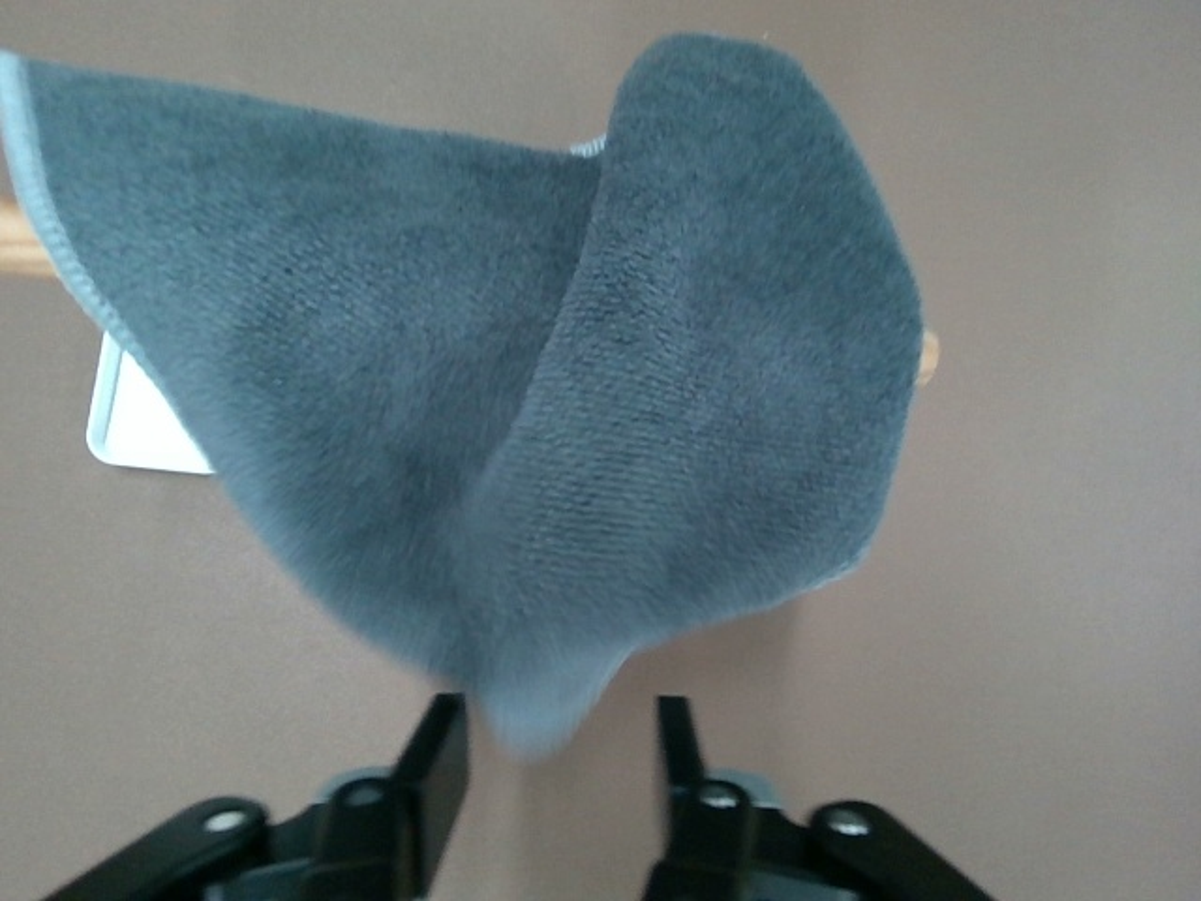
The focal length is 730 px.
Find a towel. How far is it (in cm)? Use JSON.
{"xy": [552, 412], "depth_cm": 14.8}
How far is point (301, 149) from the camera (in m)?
0.148
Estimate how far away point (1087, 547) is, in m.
0.305
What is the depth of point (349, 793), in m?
0.116
